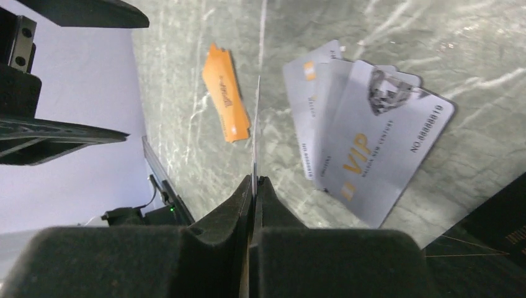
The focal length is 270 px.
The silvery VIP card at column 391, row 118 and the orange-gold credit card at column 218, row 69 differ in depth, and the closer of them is the silvery VIP card.
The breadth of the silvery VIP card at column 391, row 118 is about five centimetres.
